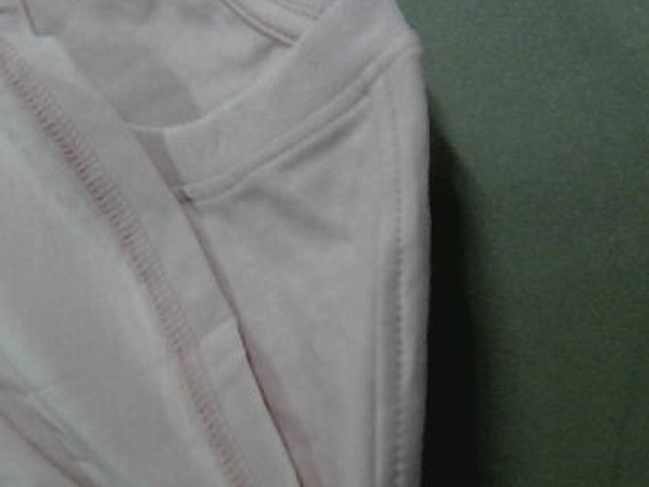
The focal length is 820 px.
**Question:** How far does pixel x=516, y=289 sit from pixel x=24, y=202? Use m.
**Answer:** 0.14

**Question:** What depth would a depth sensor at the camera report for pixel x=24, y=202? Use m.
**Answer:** 0.23

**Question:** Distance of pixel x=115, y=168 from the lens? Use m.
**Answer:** 0.22

